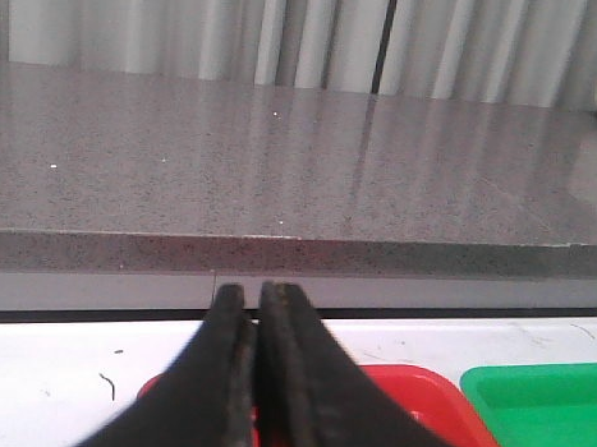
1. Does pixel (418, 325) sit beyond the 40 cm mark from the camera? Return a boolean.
true
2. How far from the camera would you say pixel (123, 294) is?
59.9 cm
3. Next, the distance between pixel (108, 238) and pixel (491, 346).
39.9 cm
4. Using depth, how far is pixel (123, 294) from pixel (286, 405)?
54.1 cm
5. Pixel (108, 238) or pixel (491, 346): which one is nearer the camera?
pixel (108, 238)
